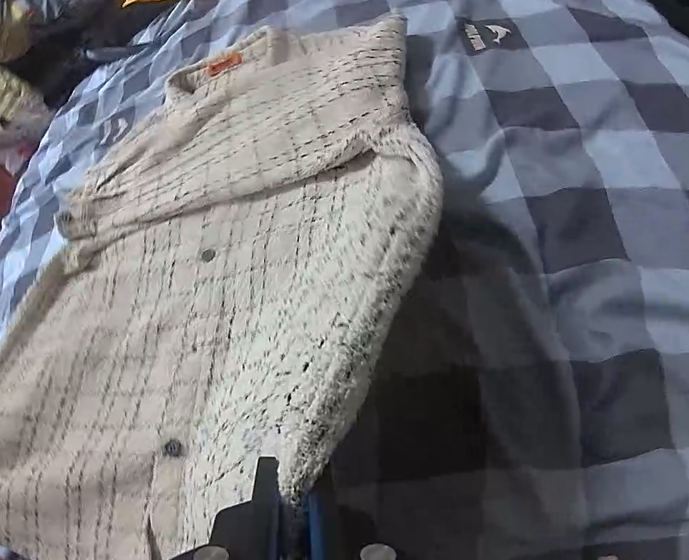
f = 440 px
(1) For this image, determine the depth of point 431,548.
A) 37.5 centimetres
B) 65.4 centimetres
C) 114.1 centimetres
D) 21.5 centimetres
Solution: D
(2) Let me know the depth of point 255,249.
A) 32.1 centimetres
B) 16.2 centimetres
Solution: A
(3) Depth to point 541,225, please.
A) 28.3 centimetres
B) 14.3 centimetres
Solution: A
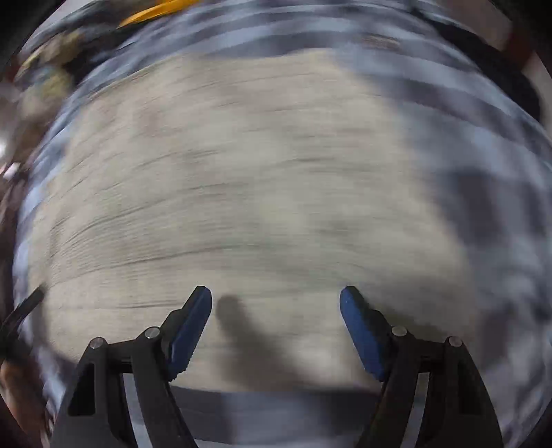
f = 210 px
(4) For this image, determine the depth of point 302,151.
A) 3.6 centimetres
B) 13.0 centimetres
C) 5.5 centimetres
D) 8.5 centimetres
Solution: B
(5) Let me know the depth of point 428,167.
A) 6.3 centimetres
B) 40.5 centimetres
C) 21.8 centimetres
D) 11.8 centimetres
Solution: D
(6) Depth to point 201,206, please.
A) 7.0 centimetres
B) 2.0 centimetres
C) 13.1 centimetres
D) 3.8 centimetres
Solution: C
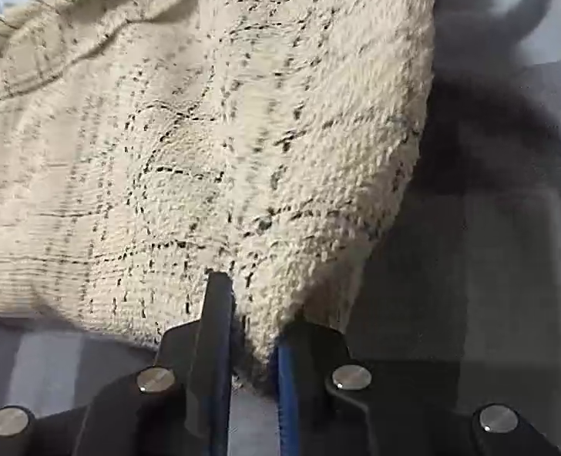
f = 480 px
(7) For this image, determine the depth of point 186,247.
A) 18.5 centimetres
B) 9.1 centimetres
Solution: A
(8) Let me know the depth of point 137,290.
A) 37.0 centimetres
B) 19.8 centimetres
Solution: B
(9) Depth to point 282,309, please.
A) 5.7 centimetres
B) 11.1 centimetres
C) 21.3 centimetres
D) 3.0 centimetres
Solution: B
